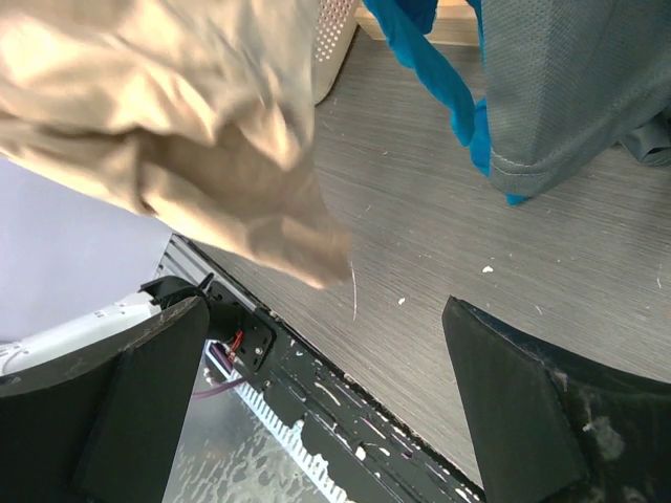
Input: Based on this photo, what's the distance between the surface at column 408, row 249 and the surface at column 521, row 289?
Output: 14.0cm
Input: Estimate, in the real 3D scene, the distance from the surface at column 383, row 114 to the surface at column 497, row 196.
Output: 21.7cm
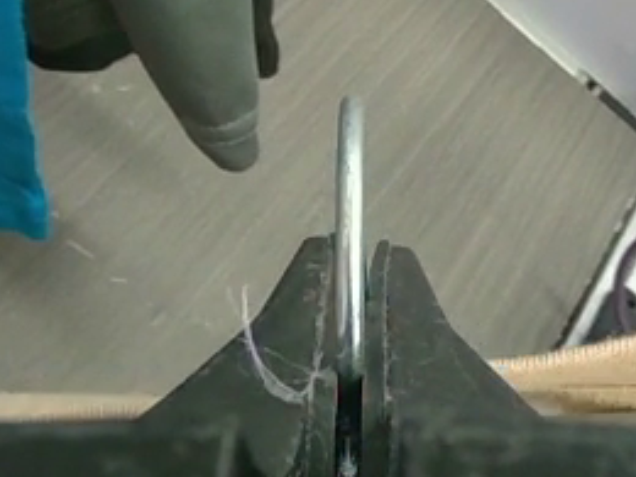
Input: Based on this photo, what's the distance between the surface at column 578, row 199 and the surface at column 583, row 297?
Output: 7.8cm
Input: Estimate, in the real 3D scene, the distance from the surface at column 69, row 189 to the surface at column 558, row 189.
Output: 35.1cm
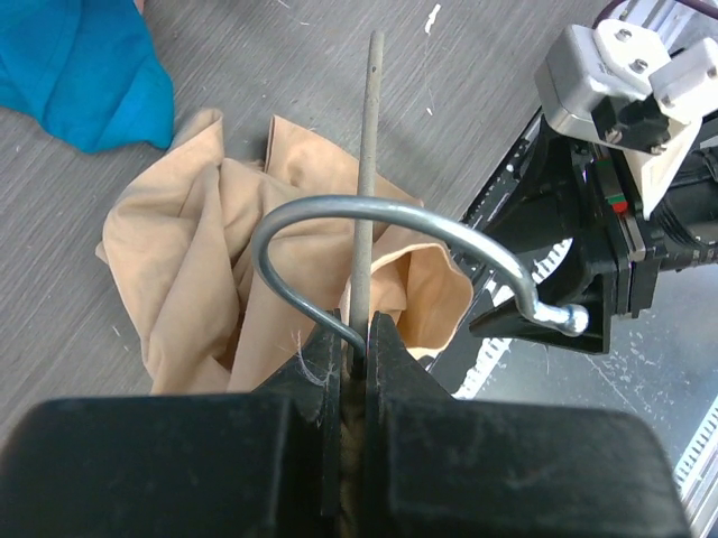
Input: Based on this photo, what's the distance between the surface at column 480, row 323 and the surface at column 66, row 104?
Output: 33.5cm
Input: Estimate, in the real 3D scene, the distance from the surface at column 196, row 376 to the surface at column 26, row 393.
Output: 17.2cm
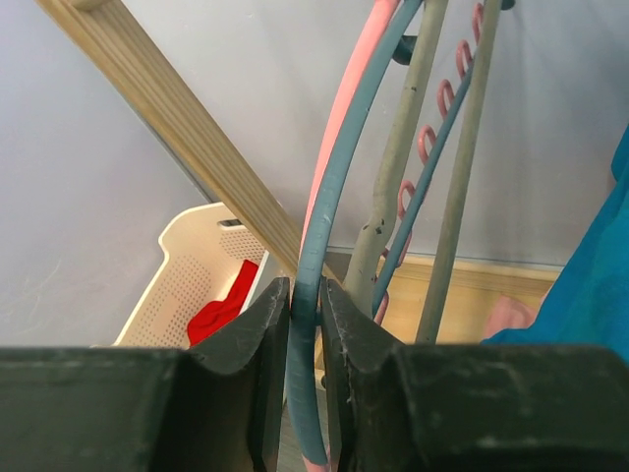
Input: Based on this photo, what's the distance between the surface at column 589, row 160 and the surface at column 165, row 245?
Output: 66.2cm
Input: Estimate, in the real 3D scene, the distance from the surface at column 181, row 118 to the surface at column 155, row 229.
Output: 44.2cm
